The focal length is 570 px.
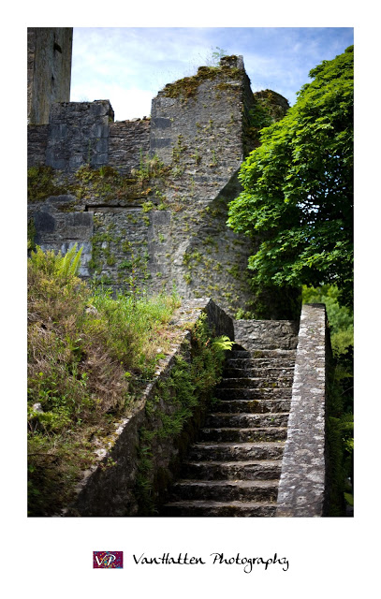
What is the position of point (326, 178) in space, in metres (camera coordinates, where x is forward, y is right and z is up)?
(9.98, 2.38, 2.13)

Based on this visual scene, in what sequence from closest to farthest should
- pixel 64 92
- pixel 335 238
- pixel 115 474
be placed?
pixel 115 474, pixel 335 238, pixel 64 92

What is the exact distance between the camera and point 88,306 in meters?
7.01

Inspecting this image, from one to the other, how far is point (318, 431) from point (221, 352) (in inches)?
118

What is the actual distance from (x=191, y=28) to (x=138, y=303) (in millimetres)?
4076

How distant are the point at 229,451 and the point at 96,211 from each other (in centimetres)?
801

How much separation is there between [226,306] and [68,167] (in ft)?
16.3

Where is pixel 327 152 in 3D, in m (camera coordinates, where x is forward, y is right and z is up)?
(9.77, 2.35, 2.53)

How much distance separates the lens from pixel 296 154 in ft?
32.5

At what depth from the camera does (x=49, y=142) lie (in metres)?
13.4

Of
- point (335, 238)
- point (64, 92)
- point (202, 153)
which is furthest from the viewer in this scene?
point (64, 92)

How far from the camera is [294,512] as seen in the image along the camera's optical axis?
4.40 metres

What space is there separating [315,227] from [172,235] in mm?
3530

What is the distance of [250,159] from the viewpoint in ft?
37.0

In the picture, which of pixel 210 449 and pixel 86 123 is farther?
pixel 86 123

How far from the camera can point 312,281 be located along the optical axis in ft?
33.9

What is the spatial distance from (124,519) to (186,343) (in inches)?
130

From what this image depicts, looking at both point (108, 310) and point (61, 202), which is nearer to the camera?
point (108, 310)

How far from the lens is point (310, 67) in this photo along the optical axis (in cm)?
1018

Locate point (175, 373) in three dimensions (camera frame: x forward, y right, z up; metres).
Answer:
(6.63, -0.17, -0.87)

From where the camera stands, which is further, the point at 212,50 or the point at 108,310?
the point at 212,50

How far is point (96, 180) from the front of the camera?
1310 cm

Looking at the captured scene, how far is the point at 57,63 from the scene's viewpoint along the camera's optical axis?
17.0m
